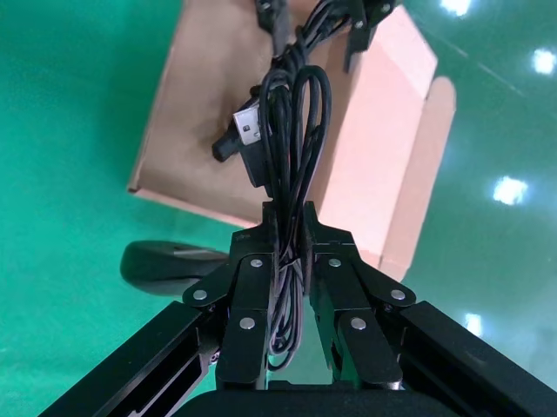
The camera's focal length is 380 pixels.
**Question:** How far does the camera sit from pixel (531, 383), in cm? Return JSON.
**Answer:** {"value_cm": 7.5}

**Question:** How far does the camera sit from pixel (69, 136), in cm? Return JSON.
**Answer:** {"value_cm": 32.4}

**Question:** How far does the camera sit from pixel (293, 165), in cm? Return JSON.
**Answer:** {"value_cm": 14.2}

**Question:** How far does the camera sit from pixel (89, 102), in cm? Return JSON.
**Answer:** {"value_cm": 33.0}

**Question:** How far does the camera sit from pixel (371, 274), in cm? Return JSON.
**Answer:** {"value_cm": 11.0}

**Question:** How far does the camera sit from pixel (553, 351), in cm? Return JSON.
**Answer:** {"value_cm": 78.6}

